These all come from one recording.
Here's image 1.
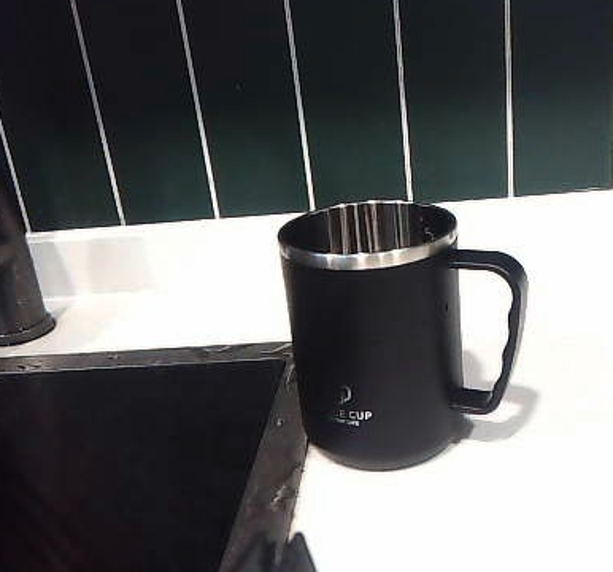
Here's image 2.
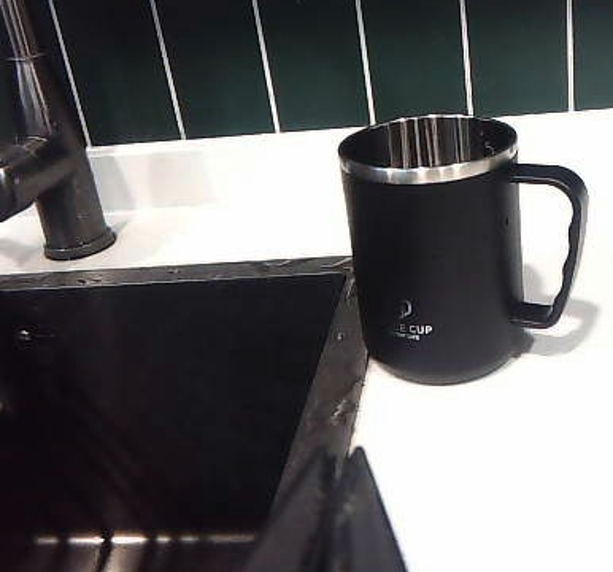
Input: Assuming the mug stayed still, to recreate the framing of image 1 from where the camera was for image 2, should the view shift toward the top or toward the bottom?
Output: toward the top
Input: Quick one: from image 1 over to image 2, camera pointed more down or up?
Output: down
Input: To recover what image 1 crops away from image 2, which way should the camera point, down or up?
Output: down
